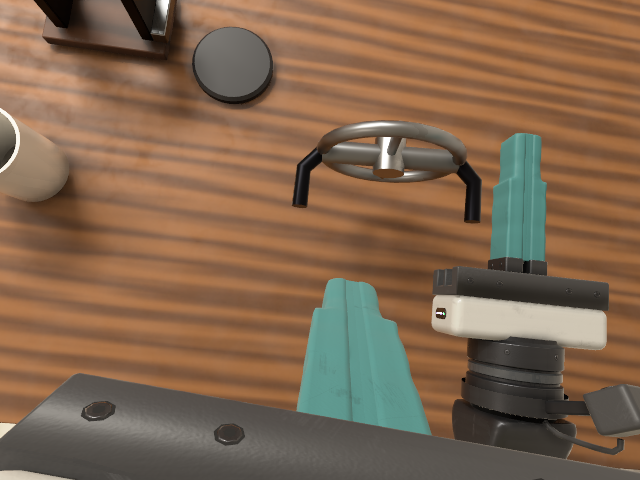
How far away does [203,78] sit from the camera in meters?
0.52

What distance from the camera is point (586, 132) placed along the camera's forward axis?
57.2 centimetres

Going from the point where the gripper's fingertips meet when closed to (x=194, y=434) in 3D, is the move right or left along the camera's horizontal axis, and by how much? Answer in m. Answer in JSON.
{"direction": "left", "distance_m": 0.031}

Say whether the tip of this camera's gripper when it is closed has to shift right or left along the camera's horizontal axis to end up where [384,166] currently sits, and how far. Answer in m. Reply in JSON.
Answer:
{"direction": "right", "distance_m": 0.051}

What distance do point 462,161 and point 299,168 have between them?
0.520 feet

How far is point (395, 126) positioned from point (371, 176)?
135mm

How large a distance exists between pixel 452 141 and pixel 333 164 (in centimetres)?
13.4

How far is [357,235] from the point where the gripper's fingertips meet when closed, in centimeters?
34.5

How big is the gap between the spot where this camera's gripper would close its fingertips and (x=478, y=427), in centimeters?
16.5

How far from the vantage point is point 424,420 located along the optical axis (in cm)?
9.2

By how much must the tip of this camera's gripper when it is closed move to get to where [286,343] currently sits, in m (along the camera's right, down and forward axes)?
(-0.053, 0.097, 0.316)

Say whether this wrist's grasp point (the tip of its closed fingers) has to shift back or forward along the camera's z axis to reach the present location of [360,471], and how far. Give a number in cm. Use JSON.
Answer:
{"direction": "back", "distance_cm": 12.2}

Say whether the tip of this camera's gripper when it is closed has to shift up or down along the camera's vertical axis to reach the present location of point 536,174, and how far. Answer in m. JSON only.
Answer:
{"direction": "up", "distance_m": 0.078}

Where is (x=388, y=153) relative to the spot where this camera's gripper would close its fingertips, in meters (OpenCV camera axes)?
(0.055, -0.114, 0.213)

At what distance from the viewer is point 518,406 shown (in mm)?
261

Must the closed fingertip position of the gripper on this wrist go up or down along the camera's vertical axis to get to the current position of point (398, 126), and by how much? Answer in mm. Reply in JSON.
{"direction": "up", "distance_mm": 124}

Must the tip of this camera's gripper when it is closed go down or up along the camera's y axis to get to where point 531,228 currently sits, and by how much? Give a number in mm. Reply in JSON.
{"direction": "up", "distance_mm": 38}

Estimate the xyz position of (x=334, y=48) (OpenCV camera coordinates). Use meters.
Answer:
(0.020, -0.261, 0.554)

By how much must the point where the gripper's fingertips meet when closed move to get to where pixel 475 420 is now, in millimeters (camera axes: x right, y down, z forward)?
(95, 95, 96)

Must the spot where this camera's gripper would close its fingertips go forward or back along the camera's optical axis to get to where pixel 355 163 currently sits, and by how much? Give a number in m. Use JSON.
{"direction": "forward", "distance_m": 0.230}
